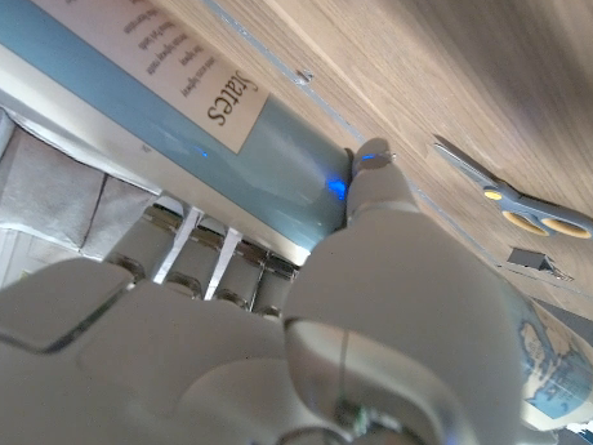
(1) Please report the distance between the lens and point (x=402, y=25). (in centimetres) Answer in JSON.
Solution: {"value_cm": 22.0}
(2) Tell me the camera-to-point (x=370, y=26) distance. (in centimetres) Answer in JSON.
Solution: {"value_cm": 23.6}
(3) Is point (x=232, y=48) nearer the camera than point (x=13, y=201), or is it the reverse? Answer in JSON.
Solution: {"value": "point (x=232, y=48)"}
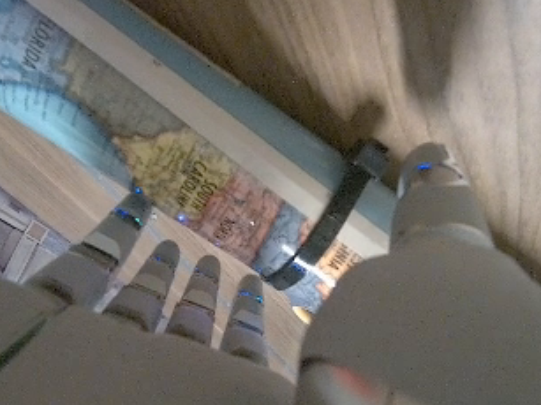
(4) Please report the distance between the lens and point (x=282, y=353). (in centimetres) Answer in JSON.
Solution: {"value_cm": 58.5}
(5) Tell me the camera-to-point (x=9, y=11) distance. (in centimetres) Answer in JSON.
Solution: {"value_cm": 13.9}
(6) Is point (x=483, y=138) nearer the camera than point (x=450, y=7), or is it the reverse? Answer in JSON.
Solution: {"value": "point (x=450, y=7)"}
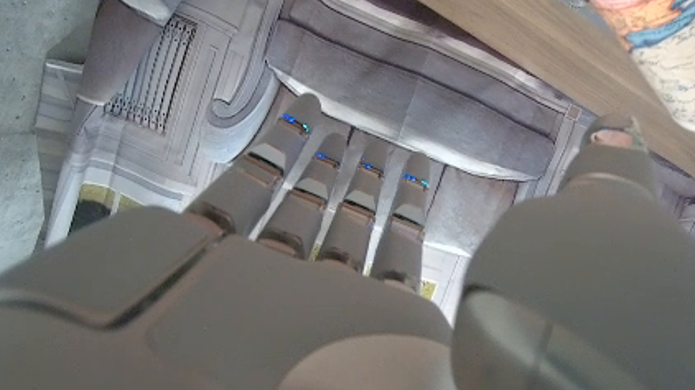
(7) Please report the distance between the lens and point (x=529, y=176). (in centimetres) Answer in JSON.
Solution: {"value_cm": 70.3}
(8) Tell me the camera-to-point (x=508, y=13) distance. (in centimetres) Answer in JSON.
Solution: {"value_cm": 49.7}
